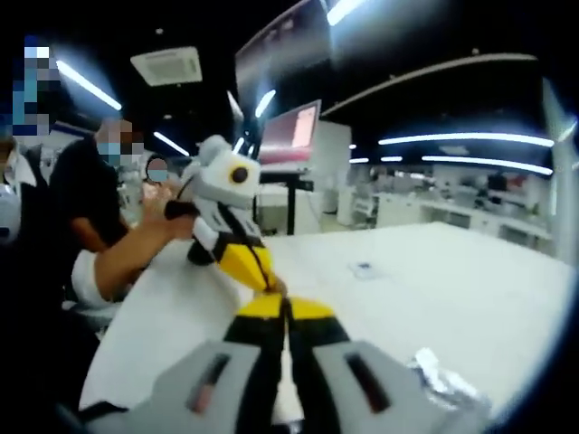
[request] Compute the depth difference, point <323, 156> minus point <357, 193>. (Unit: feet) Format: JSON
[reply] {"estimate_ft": 4}
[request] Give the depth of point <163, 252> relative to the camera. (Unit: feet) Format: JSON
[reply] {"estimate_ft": 1}
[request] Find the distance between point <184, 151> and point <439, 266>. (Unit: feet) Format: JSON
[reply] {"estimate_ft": 18}
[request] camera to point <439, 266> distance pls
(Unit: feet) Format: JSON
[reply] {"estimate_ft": 1}
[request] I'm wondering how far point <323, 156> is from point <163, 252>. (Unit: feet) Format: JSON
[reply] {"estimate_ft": 15}
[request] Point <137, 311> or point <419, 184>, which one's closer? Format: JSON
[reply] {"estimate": "point <137, 311>"}
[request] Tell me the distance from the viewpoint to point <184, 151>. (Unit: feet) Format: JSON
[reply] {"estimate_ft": 15}
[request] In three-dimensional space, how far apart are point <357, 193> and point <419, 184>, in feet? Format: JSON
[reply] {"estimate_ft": 7}
